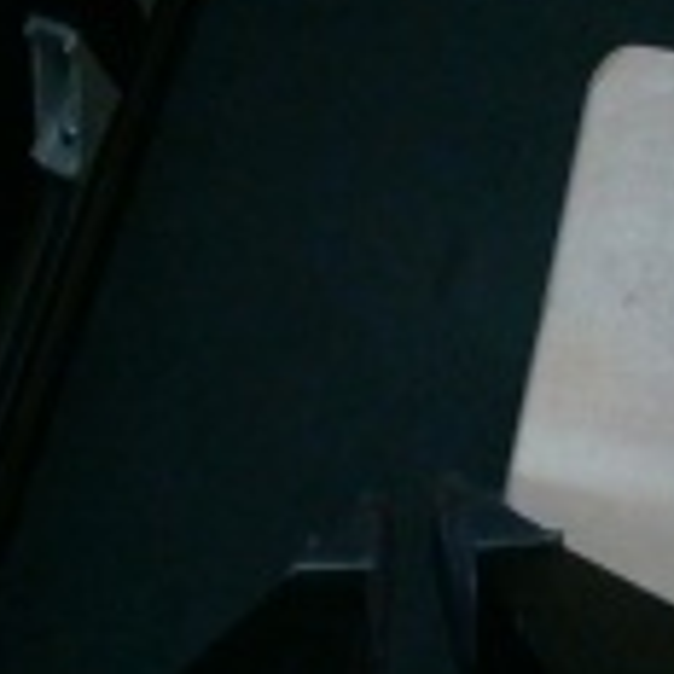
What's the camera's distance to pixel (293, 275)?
The camera is separated from pixel (293, 275) by 28.9 cm.
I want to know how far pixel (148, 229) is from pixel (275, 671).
The direct distance between pixel (148, 229) and pixel (275, 671) works out to 23.0 cm.
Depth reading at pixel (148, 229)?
Relative to the camera, pixel (148, 229) sits at a depth of 30.8 cm.
